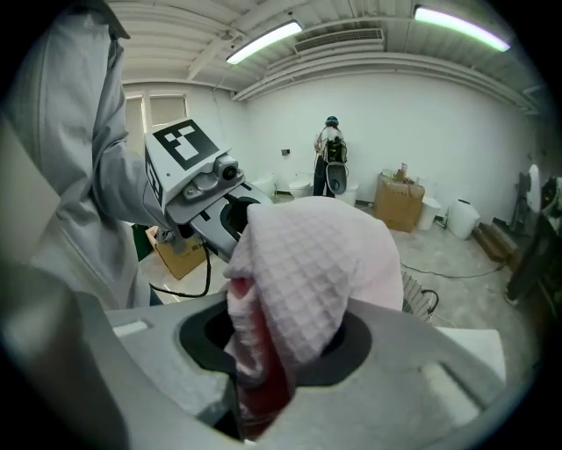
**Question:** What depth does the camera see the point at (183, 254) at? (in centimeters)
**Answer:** About 117.7 centimeters

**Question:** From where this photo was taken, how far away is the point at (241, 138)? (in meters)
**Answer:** About 2.873 meters

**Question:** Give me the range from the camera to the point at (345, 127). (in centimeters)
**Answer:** About 189.7 centimeters

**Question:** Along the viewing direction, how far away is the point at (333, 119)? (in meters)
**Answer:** About 1.708 meters

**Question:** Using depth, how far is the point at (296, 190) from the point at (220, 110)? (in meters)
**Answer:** About 2.493 meters

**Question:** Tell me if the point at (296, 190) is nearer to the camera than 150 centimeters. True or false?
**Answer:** False

